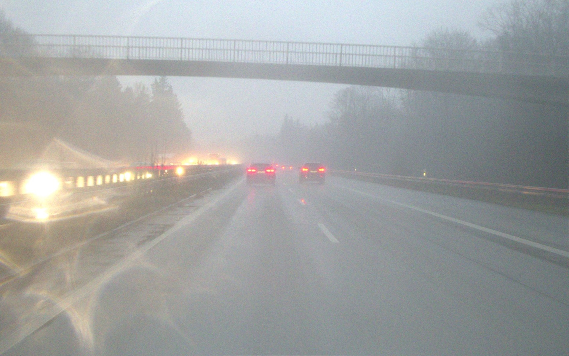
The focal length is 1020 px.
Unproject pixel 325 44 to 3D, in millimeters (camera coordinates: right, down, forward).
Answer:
(1795, -5383, 42218)

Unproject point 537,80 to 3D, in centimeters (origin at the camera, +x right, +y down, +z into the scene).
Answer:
(1072, -393, 4273)

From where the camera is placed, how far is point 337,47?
139ft

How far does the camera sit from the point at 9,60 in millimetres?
42220

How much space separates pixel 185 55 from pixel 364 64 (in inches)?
292

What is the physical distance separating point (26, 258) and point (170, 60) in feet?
95.5

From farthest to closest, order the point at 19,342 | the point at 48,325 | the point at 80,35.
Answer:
the point at 80,35
the point at 48,325
the point at 19,342

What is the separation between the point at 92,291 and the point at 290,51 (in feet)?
101

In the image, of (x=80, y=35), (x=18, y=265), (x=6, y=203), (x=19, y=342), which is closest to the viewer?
(x=19, y=342)

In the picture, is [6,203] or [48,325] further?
[6,203]

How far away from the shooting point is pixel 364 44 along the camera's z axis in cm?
4219

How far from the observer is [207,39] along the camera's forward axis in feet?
138

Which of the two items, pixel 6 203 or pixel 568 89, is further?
pixel 568 89

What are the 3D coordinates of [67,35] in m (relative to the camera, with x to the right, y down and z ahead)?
(-8.95, -5.74, 42.15)

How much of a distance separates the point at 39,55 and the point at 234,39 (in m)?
8.14

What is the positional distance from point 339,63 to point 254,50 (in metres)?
5.17

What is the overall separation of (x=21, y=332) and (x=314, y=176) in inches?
2635

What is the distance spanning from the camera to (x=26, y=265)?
13.2 metres

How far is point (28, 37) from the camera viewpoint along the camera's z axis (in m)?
42.0

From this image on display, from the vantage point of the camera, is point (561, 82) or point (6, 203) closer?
point (6, 203)

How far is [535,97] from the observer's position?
1710 inches

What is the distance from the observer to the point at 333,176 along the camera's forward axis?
76023 mm

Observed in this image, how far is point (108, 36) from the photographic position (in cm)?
4219
